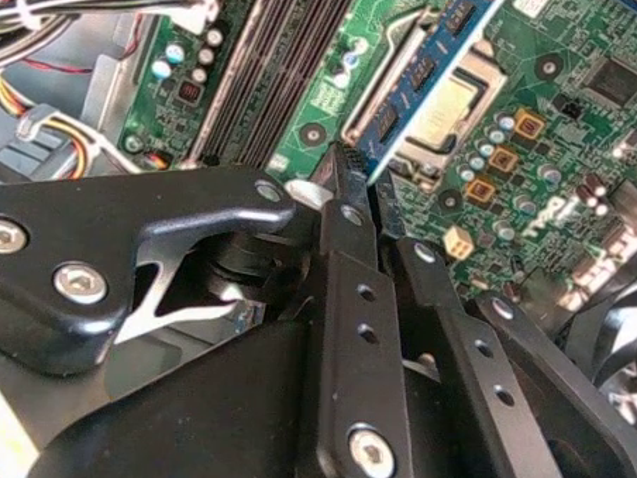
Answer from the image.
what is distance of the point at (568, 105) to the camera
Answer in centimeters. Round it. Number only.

24

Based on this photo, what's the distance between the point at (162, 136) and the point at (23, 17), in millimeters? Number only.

92

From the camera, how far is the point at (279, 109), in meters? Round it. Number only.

0.25

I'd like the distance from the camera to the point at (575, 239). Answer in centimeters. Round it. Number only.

29

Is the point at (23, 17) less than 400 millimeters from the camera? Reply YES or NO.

YES

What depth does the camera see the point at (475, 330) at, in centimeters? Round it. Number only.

10

